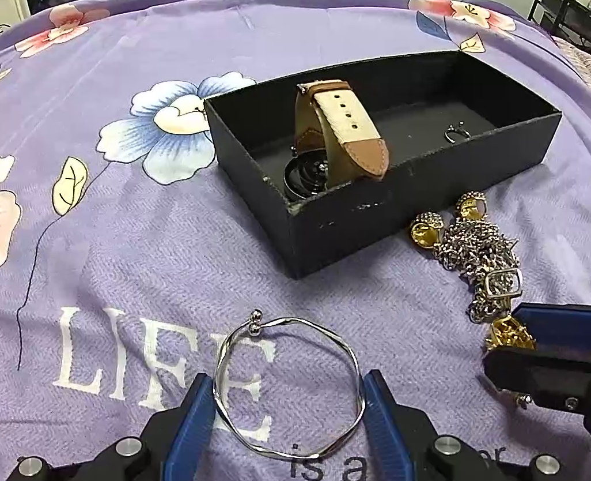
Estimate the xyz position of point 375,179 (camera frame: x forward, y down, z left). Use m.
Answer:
(0.117, -0.021, -0.027)

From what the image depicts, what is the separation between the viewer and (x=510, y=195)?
17.7 centimetres

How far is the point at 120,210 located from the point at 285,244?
97 mm

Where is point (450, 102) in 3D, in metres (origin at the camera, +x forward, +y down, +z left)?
(0.241, -0.110, -0.118)

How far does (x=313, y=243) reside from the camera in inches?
5.23

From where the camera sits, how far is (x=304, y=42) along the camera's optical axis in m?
0.315

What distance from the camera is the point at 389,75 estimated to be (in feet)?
0.687

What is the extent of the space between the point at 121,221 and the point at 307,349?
0.372 feet

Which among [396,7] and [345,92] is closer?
[345,92]

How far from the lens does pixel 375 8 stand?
374 mm

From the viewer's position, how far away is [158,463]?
65 mm

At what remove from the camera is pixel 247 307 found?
0.445 feet

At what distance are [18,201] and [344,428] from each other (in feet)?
0.748

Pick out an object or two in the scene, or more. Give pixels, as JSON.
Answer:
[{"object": "bangle", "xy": [291, 386]}]

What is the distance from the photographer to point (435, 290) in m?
0.142

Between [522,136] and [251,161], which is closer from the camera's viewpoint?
[251,161]

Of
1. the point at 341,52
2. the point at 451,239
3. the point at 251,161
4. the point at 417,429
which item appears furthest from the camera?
the point at 341,52

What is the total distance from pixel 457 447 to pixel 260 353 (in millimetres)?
77
